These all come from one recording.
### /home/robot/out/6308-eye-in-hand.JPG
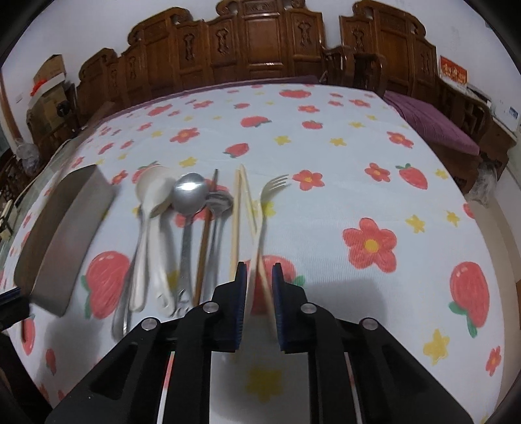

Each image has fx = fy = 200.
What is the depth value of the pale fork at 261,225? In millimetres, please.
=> 179
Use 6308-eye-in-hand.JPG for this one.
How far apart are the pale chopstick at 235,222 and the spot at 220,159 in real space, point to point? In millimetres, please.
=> 110
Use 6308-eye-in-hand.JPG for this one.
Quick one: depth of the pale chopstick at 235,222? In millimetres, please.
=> 185
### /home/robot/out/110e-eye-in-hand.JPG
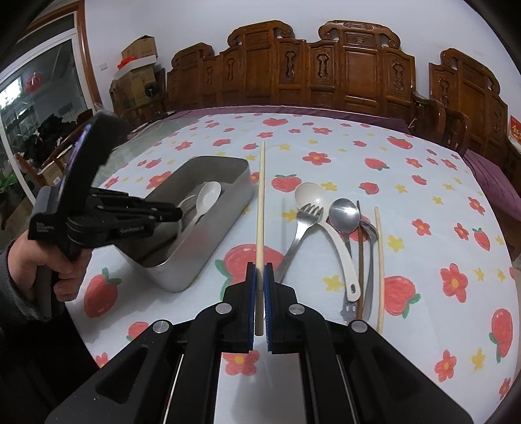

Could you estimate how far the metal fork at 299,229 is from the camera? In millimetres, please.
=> 244
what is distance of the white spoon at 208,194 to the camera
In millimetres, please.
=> 306
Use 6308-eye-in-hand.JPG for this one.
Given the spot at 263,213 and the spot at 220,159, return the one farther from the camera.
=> spot at 220,159
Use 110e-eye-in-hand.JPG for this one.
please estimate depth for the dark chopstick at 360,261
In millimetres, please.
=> 205
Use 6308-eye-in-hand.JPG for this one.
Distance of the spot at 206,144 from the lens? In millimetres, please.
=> 285
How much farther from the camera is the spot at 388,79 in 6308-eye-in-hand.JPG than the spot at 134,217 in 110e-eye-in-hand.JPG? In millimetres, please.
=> 652
